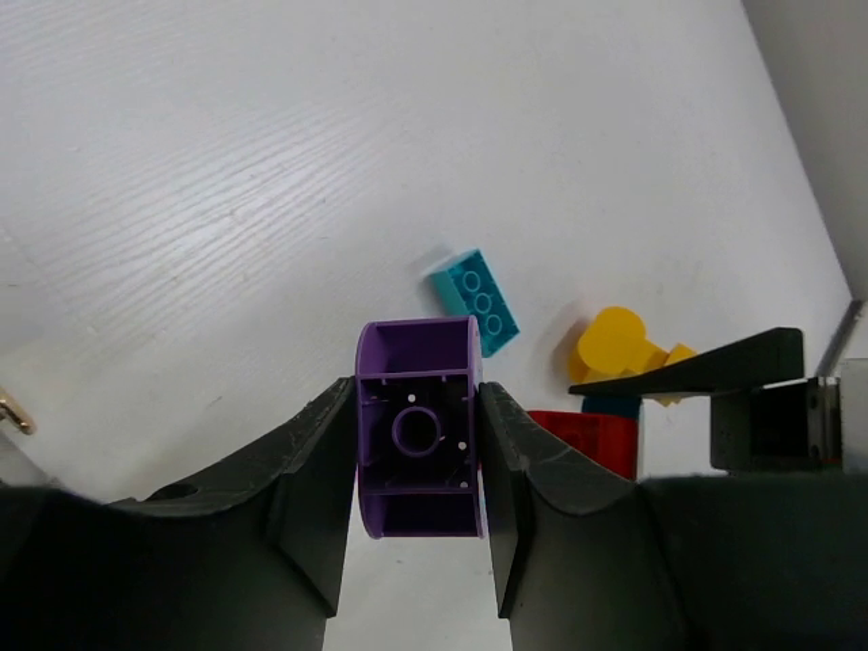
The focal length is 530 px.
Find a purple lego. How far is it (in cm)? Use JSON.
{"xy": [421, 494], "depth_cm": 14.7}
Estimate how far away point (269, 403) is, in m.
0.284
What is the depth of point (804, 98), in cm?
64.5
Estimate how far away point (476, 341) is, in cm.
15.2
